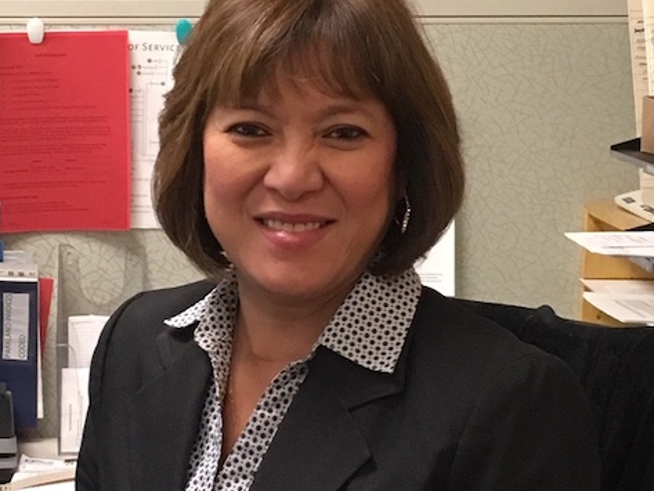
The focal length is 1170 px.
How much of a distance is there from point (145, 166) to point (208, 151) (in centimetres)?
72

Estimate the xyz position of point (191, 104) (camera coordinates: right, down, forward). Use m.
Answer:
(-0.13, -0.13, 1.10)

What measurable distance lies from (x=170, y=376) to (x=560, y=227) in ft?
2.87

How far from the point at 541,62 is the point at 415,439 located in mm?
975

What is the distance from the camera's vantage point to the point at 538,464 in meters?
0.98

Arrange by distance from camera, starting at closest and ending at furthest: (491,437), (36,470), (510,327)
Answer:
(491,437) → (510,327) → (36,470)

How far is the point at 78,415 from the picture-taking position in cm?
176

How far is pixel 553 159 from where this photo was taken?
73.5 inches

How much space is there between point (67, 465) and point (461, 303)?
0.76 metres

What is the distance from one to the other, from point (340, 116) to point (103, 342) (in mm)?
449

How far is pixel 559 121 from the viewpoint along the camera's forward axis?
186cm

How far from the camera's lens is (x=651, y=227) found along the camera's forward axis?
5.07 ft

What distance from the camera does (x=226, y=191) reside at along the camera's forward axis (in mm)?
1085

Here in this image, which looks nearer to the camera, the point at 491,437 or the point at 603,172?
the point at 491,437

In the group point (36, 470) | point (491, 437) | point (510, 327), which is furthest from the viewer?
point (36, 470)

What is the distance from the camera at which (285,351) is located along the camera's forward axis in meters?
1.17

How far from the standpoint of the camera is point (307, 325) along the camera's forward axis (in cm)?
115

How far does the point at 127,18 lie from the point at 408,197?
0.82 meters

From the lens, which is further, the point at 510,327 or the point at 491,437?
the point at 510,327

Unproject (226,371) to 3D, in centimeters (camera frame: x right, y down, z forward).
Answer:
(-10, 13, 120)

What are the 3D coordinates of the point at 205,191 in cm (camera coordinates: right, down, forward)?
(-12, -5, 113)

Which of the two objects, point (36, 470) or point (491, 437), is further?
point (36, 470)

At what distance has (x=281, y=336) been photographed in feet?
3.82
